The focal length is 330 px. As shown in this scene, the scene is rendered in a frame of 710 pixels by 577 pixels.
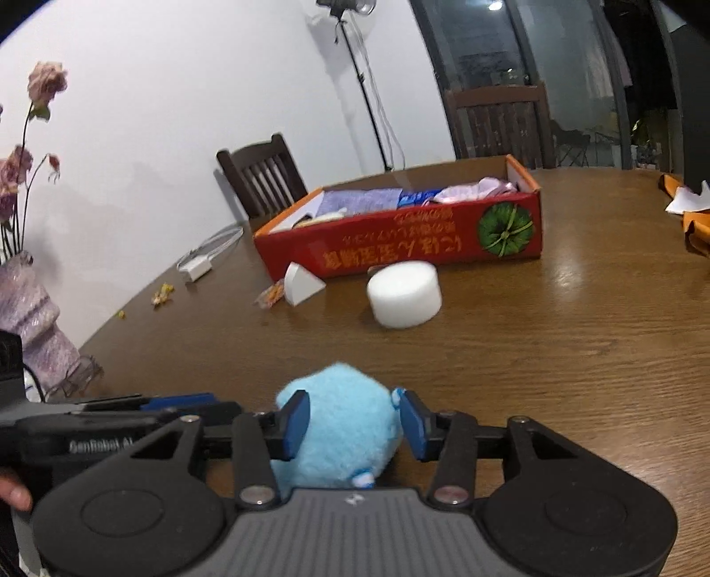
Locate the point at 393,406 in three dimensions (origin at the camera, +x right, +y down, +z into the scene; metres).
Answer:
(0.016, 0.037, 0.139)

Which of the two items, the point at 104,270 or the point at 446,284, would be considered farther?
the point at 104,270

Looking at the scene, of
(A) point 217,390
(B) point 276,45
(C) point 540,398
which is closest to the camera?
(C) point 540,398

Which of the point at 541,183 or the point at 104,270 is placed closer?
the point at 541,183

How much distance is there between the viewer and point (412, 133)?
5.598 ft

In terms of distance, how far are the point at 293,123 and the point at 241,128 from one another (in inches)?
14.82

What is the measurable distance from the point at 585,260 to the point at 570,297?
71 mm

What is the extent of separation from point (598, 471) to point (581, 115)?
2259 mm

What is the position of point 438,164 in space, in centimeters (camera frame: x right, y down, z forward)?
(12.8, -24.4, 46.6)

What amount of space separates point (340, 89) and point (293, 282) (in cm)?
185.9

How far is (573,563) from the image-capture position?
1.28 inches

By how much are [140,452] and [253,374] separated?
0.213 metres

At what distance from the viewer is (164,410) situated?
0.494 feet

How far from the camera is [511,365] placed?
7.86 inches

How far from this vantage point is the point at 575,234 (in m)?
0.312

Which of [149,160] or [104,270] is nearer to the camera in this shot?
[104,270]

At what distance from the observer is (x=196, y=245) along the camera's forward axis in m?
0.849

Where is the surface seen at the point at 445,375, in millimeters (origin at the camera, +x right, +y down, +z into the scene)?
(59, 36, 212)

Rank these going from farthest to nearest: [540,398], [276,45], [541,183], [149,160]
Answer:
[276,45], [149,160], [541,183], [540,398]

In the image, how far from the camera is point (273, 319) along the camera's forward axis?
13.63 inches

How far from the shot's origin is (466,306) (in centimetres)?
26.8

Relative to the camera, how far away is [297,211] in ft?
1.546

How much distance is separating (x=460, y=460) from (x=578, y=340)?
0.183m
